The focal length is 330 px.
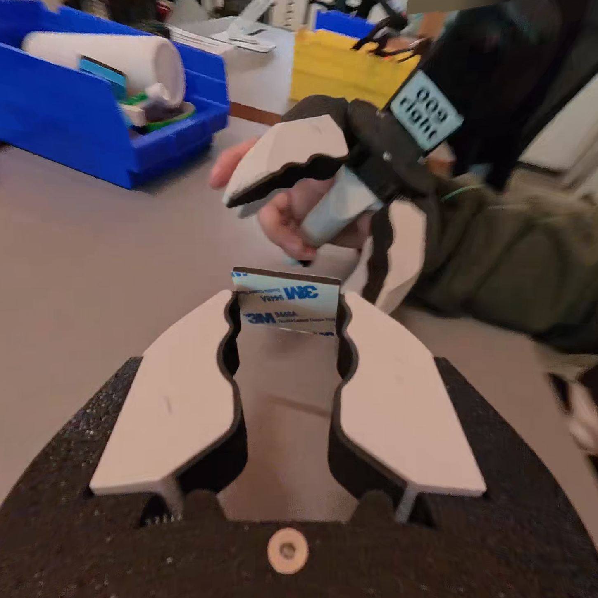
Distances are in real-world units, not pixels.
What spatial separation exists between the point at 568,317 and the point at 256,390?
299 millimetres

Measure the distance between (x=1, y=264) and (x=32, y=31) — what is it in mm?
425

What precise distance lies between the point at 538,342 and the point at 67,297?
0.424 m

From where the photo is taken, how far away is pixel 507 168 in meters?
1.015

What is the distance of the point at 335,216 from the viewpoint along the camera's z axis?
8.92 inches

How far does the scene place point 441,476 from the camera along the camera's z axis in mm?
61

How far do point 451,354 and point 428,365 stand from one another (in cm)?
22.3

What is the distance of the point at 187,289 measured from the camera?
27.4 centimetres

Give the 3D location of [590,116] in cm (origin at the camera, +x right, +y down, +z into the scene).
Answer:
(269.4, -165.7, 329.8)

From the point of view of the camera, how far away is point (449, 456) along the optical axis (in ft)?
0.213

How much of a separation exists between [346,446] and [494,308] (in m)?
0.305

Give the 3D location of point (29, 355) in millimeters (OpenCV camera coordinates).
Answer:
(-168, 37, 201)

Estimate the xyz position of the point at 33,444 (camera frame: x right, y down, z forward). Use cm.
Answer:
(-13.9, 7.8, 16.5)

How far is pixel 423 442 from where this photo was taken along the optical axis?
0.221 feet

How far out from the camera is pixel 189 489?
0.061m

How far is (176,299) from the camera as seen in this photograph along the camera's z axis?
263 millimetres

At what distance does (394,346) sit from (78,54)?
52.8 centimetres

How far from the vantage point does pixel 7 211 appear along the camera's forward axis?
0.296 meters
